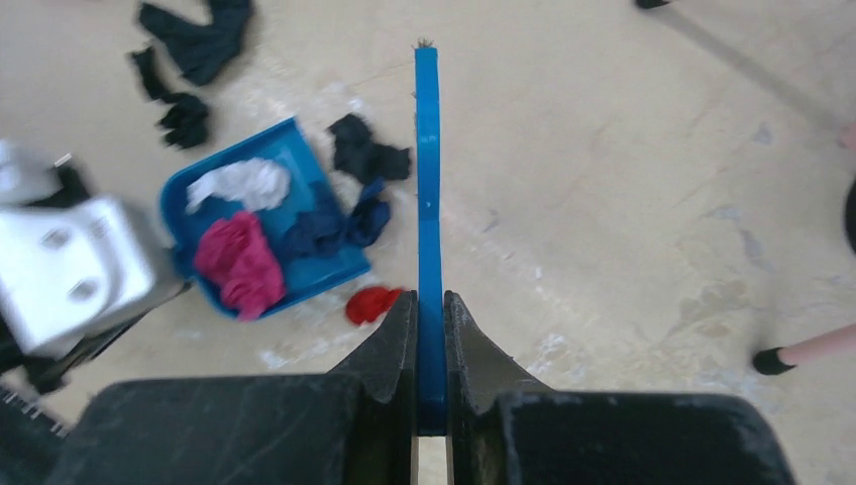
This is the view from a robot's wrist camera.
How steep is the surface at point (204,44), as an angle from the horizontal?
around 6°
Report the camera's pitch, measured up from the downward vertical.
around 1°
